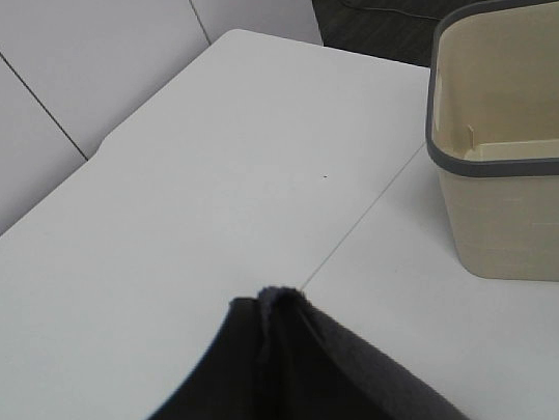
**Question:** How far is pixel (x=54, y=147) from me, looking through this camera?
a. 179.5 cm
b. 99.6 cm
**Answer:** b

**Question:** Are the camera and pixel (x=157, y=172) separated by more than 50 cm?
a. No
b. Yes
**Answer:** b

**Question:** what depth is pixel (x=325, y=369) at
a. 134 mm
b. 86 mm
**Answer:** b

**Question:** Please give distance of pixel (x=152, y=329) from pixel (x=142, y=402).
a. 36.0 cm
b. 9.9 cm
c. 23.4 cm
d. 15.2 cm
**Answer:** b

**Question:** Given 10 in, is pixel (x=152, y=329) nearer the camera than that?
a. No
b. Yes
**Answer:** a

